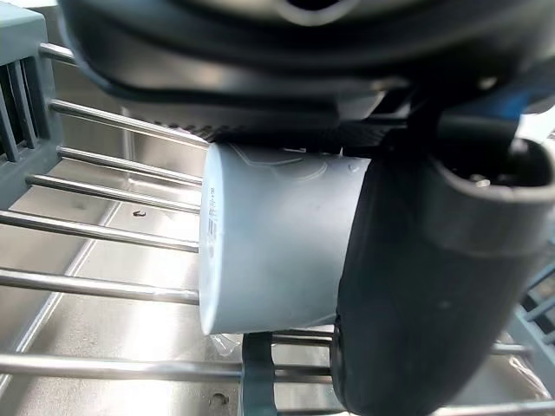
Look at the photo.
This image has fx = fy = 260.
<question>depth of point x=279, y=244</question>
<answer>Point x=279, y=244 has a depth from the camera of 75mm.</answer>
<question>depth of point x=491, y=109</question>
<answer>Point x=491, y=109 has a depth from the camera of 44mm.</answer>
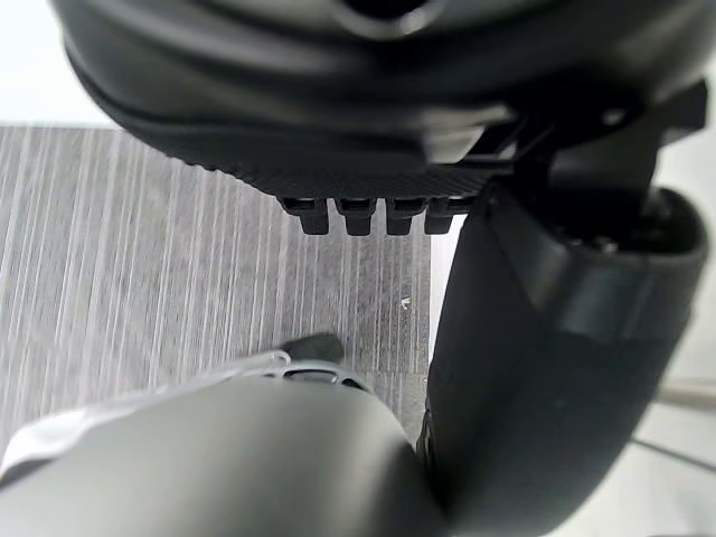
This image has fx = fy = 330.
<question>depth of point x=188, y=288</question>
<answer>Point x=188, y=288 has a depth from the camera of 569mm.</answer>
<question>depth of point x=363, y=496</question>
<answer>Point x=363, y=496 has a depth from the camera of 72mm.</answer>
